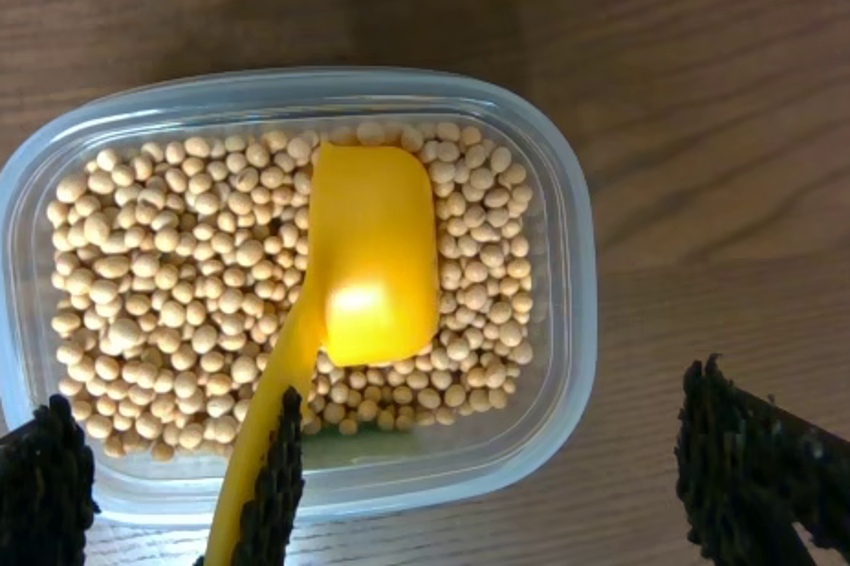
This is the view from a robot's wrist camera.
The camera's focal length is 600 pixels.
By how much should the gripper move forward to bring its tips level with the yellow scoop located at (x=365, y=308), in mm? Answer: 57 millimeters
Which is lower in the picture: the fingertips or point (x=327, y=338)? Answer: the fingertips
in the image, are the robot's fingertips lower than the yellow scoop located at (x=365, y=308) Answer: yes
